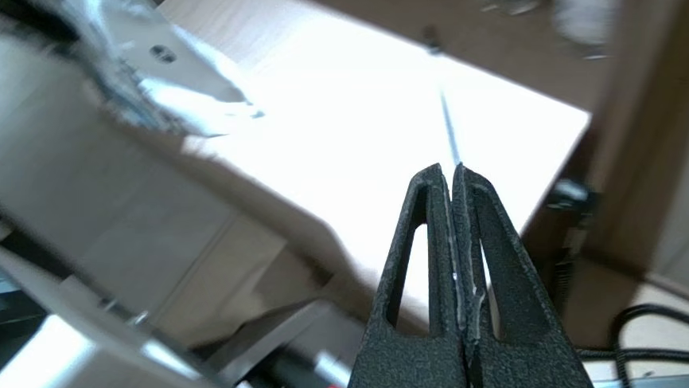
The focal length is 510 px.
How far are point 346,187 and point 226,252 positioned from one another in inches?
35.98

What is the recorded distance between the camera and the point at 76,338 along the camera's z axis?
0.877ft

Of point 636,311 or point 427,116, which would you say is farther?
point 636,311

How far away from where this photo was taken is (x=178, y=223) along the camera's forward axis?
4.468 feet

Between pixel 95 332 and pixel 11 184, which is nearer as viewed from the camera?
pixel 95 332

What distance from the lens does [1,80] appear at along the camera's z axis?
1750mm

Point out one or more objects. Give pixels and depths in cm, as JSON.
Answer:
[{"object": "toothbrush", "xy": [445, 117], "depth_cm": 42.9}]

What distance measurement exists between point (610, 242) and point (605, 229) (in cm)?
5.2

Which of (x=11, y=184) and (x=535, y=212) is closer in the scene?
(x=535, y=212)

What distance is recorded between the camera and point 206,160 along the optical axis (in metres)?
0.488

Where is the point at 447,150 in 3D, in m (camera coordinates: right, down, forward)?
(0.084, -0.036, 0.414)

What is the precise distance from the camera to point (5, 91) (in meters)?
1.733

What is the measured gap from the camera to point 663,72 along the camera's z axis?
646mm

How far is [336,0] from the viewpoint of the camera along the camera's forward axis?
53.1 cm

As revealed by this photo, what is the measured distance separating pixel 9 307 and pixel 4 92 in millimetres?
1762

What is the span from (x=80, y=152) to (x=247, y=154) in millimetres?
1306

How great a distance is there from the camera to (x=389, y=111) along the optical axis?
0.448 metres

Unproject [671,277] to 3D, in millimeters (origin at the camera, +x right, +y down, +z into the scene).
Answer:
(735, 188, 1078)
